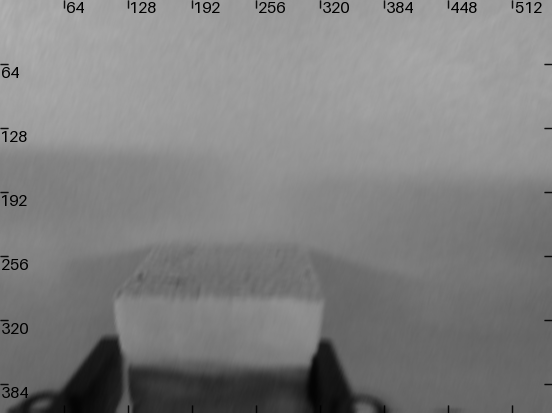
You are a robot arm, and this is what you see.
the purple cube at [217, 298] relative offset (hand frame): 0cm to the right / 4cm up / 3cm back
